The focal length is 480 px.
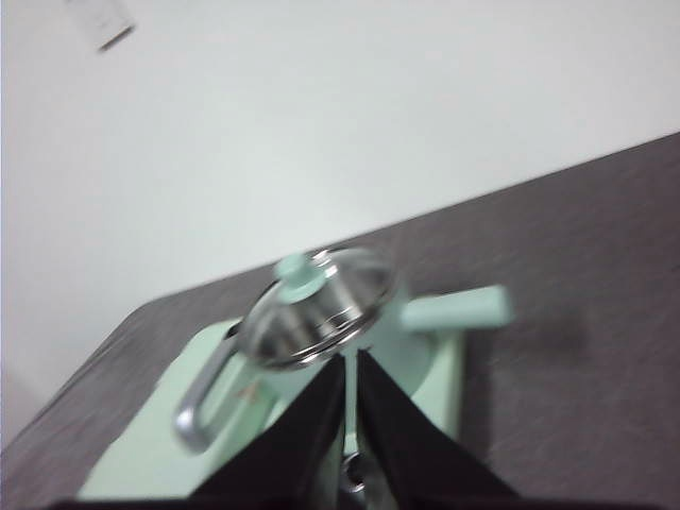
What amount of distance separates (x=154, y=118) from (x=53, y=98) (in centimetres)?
20.8

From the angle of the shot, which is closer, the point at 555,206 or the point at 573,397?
the point at 573,397

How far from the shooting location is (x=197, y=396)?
421 millimetres

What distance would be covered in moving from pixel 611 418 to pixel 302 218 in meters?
0.622

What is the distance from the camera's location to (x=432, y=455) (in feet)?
0.246

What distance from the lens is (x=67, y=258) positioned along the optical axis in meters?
1.128

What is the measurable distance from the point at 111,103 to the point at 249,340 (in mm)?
648

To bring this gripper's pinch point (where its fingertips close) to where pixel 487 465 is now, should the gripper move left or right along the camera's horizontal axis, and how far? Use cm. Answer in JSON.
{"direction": "right", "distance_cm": 10.7}

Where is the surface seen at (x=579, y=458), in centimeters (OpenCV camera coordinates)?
(16.6, 14.7, 34.5)

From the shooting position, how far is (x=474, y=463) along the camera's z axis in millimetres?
74

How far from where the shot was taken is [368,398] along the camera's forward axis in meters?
0.095

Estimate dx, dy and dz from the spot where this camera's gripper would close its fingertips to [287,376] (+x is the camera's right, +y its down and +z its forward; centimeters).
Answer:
(-4.9, 6.7, 25.3)

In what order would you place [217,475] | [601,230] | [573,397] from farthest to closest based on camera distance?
1. [601,230]
2. [573,397]
3. [217,475]

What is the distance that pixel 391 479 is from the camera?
0.074 m

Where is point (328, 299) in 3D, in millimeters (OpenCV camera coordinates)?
(-16, 38, 400)

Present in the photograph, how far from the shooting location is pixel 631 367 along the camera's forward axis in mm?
384

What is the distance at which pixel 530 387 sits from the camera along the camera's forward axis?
1.361 ft

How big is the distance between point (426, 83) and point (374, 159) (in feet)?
0.478

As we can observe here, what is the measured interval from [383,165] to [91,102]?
1.776 feet

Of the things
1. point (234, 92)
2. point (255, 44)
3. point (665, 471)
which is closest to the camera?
point (665, 471)

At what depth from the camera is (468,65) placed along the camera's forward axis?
0.658 meters

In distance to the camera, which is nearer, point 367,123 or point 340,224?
point 367,123

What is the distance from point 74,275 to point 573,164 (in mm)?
1097

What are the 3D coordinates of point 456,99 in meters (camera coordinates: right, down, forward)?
(0.154, -0.221, 0.687)

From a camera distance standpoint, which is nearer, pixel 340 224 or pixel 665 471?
pixel 665 471

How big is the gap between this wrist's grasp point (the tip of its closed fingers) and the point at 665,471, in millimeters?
299

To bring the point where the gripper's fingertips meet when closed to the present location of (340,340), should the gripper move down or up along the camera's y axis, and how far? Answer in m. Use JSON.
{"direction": "down", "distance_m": 0.036}
